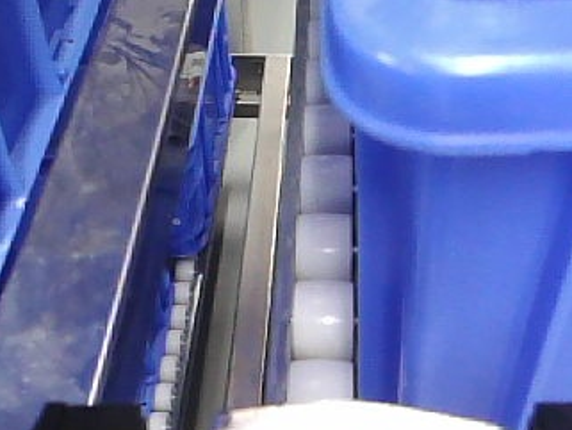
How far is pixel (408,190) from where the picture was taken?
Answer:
168 mm
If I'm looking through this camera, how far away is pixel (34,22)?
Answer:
357 mm
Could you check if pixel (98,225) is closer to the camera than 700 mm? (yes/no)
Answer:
Yes
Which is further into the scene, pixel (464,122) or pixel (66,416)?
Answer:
Pixel (464,122)
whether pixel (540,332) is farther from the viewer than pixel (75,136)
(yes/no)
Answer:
No
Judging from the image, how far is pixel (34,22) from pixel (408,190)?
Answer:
236 mm
